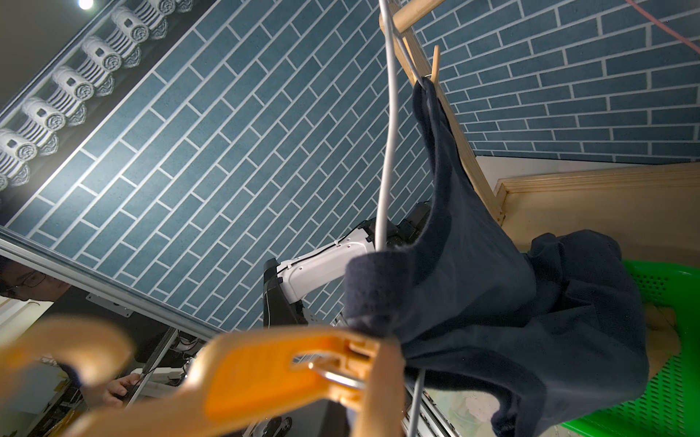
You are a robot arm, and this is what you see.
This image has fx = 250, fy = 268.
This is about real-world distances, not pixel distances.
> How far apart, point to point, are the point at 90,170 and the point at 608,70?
111.0 cm
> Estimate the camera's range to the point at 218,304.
73.5 cm
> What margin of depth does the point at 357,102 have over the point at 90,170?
22.7 cm
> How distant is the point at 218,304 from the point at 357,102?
70.8 cm
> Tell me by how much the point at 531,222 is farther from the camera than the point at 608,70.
15.1 cm
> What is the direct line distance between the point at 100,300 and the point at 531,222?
119.8 cm
